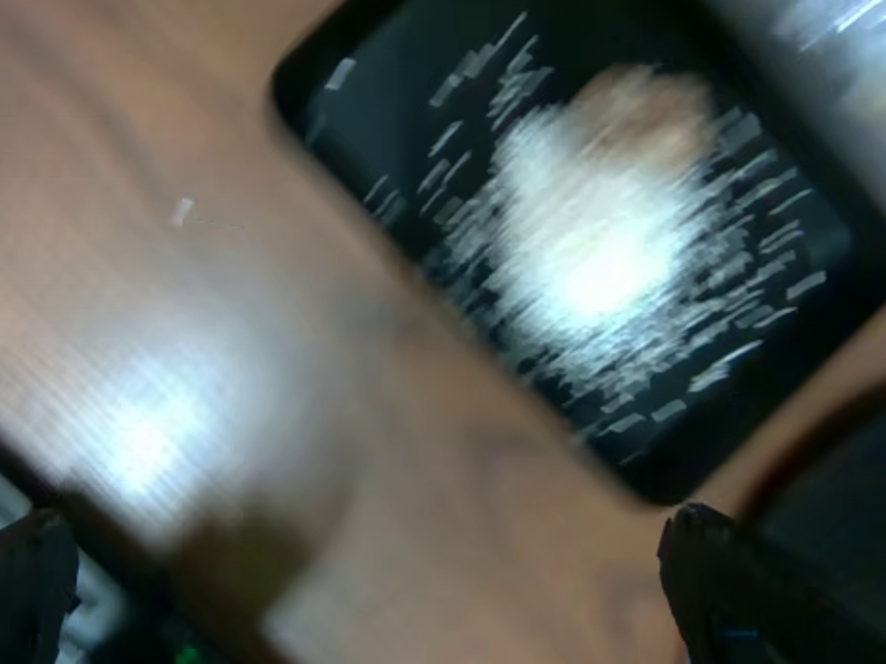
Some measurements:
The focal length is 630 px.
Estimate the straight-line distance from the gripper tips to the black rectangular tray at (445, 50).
10.3 inches
